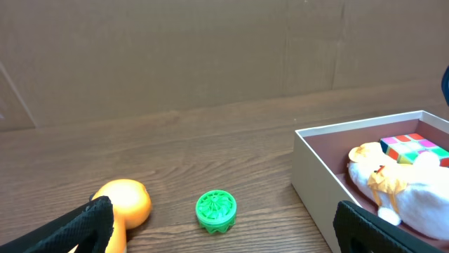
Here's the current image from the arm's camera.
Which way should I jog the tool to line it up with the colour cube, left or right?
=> Right
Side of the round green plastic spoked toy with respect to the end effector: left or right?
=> Left
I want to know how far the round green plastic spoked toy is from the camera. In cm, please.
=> Approx. 28.7 cm
